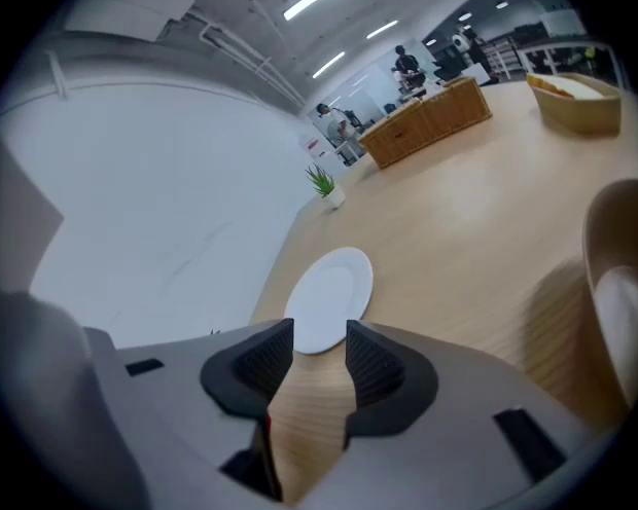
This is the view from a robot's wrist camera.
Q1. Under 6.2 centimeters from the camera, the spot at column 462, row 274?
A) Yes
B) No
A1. B

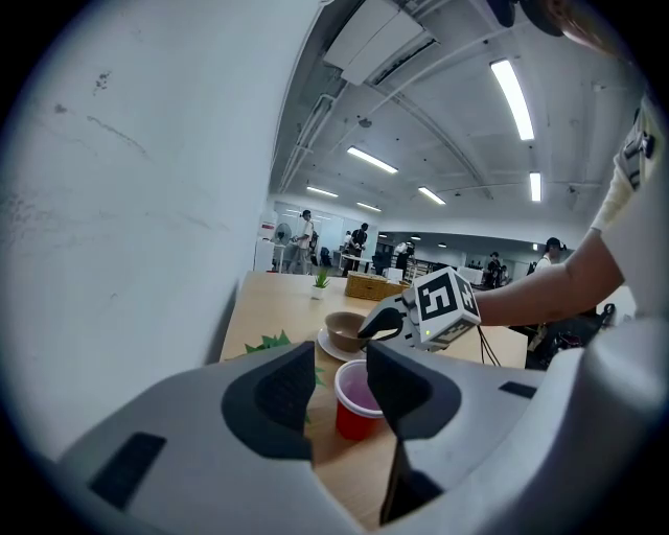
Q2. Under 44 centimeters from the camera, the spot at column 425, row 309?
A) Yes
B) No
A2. A

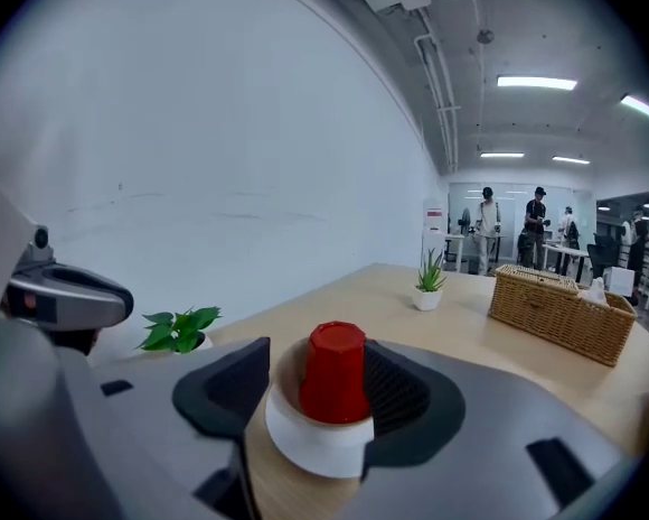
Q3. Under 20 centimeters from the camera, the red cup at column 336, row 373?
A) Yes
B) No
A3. A

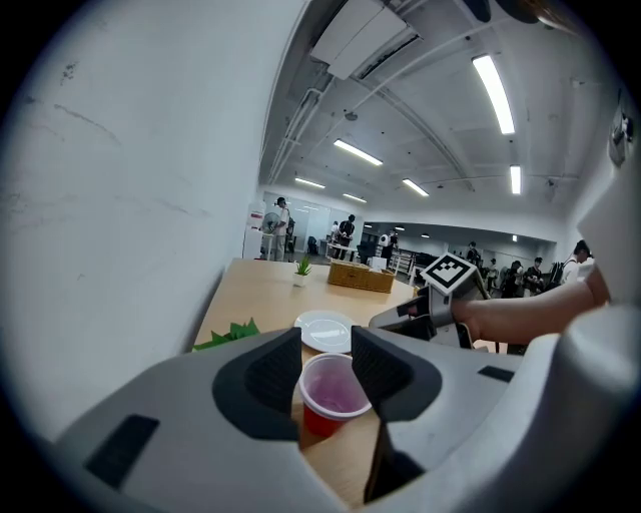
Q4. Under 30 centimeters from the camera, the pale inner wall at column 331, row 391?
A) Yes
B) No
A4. A

